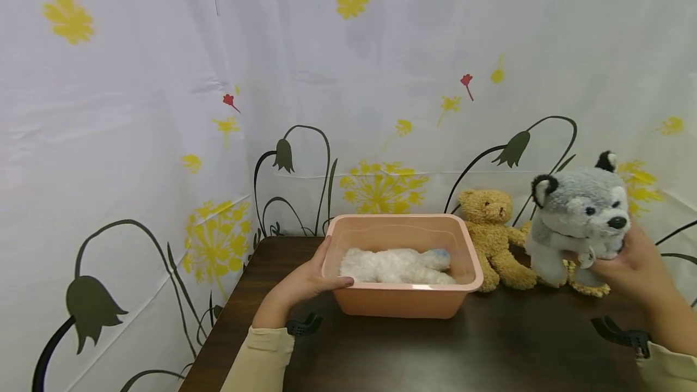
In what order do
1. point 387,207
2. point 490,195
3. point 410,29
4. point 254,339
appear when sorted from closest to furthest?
point 254,339
point 410,29
point 490,195
point 387,207

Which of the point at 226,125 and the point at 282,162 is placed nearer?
the point at 226,125

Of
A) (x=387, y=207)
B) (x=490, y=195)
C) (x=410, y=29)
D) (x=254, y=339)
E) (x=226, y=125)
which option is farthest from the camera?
(x=387, y=207)

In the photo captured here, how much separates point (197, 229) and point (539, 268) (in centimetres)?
72.0

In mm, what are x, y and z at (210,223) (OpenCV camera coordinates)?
(-360, 73, 643)

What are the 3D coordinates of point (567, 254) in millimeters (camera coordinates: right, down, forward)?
(345, 106, 440)

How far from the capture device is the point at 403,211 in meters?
0.816

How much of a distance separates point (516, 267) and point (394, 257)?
0.985ft

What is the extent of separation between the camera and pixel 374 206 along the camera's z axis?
2.653ft

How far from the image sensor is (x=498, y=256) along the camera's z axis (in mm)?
702

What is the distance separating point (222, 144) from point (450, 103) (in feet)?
1.774

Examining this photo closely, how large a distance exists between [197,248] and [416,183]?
58.2 cm

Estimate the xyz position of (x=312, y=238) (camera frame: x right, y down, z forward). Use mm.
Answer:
(-158, 157, 894)

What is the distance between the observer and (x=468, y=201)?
73.4cm

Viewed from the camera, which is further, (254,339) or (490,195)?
(490,195)

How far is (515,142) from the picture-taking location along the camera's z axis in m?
0.682

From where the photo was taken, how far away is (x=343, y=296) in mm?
563

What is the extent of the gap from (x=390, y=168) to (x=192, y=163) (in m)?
0.474

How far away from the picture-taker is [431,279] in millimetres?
640

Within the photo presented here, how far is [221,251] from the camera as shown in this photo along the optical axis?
0.680 metres

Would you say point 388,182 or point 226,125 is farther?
point 388,182

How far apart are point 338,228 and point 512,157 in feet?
1.658

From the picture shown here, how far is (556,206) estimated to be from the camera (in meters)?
0.381
